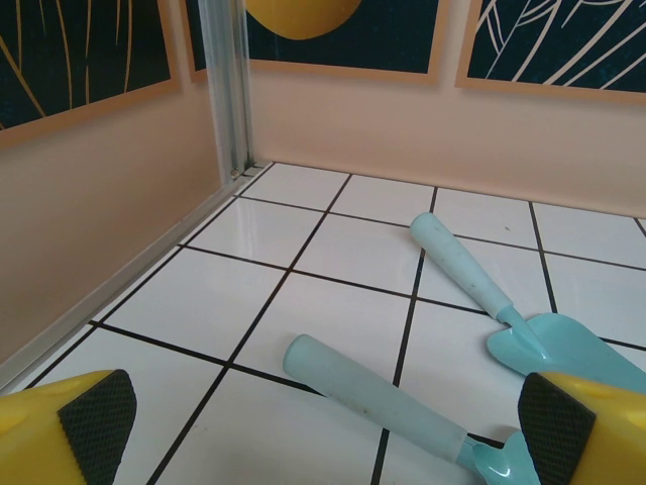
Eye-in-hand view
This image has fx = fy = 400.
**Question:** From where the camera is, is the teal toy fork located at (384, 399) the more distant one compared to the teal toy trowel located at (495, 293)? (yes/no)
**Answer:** no

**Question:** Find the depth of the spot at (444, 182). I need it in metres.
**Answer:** 0.488m

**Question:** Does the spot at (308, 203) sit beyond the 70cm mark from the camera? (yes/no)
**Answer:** no

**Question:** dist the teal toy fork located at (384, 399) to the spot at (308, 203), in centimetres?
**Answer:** 24.9cm

